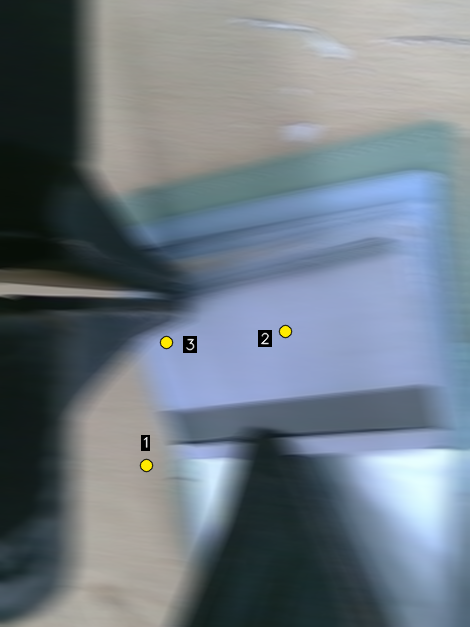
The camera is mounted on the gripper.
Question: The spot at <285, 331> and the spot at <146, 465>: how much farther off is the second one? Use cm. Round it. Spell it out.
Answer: Five centimetres

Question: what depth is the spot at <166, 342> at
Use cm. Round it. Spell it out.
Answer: Sixteen centimetres

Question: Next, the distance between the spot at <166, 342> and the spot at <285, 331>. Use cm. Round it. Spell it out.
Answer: Four centimetres

